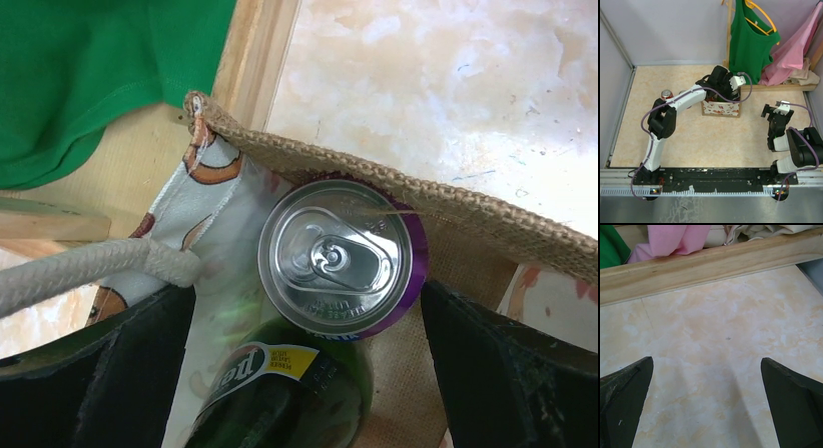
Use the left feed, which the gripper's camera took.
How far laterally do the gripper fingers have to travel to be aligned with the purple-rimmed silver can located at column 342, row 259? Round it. Probably 1 cm to the right.
